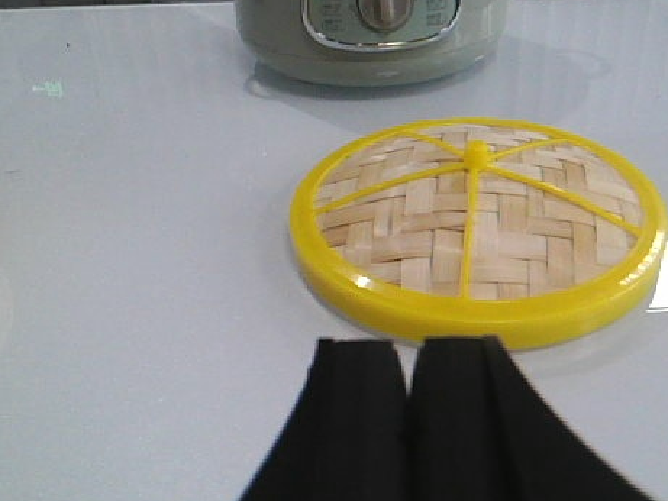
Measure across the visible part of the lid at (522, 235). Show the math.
Physical span: about 20.7 cm
Endpoints: (290, 215), (662, 247)
Span in the image = sqrt((662 - 290)^2 + (247 - 215)^2) = 373 px
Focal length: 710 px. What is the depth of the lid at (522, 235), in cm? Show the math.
Depth = focal length * physical span / span in the image = 710 * 20.7 / 373 = 39.4 cm
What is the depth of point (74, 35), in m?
0.752
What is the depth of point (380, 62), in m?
0.568
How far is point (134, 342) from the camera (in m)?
0.356
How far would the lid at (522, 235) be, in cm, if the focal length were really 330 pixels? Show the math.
Depth = focal length * physical span / span in the image = 330 * 20.7 / 373 = 18.3 cm
